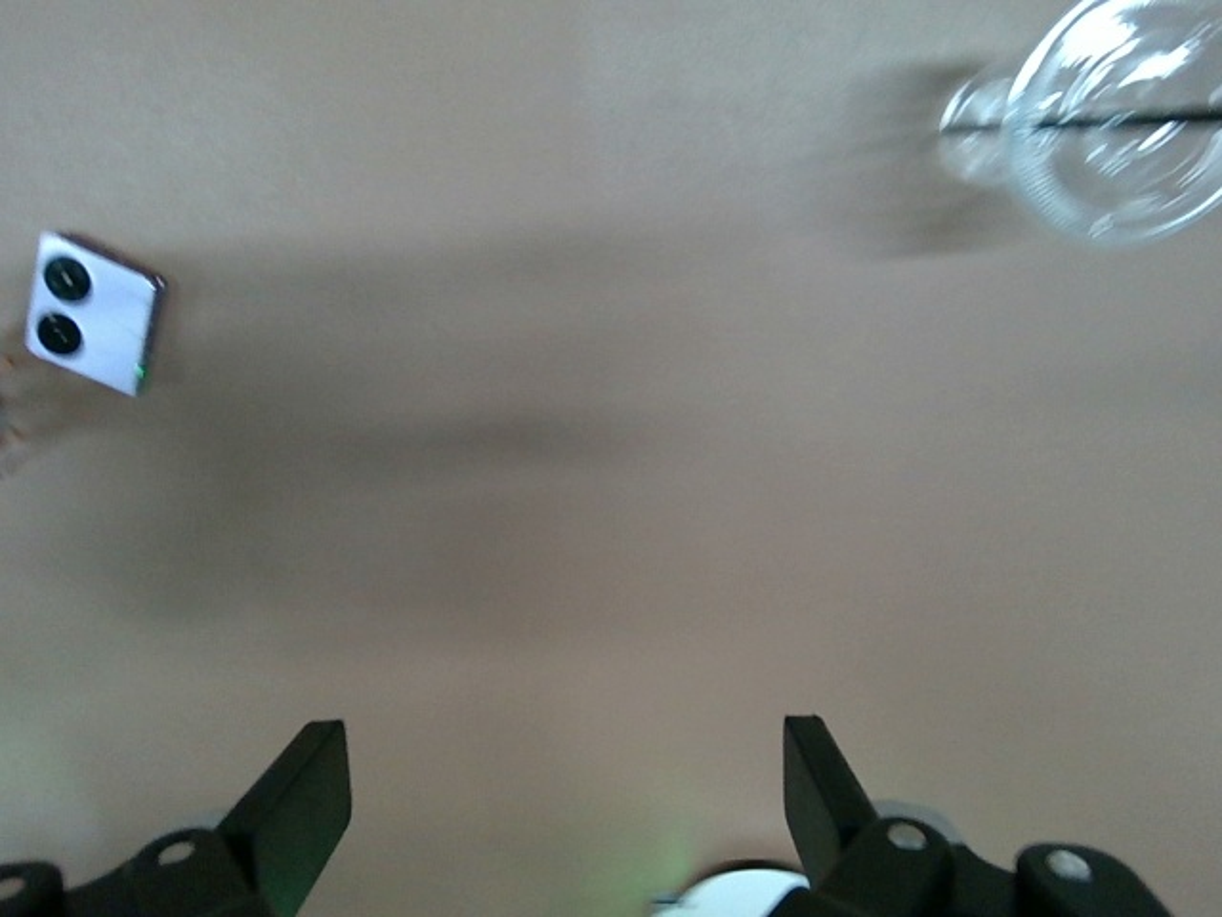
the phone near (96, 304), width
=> The width of the phone near (96, 304) is 8cm.
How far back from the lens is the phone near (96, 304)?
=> The range from the camera to the phone near (96, 304) is 48cm.
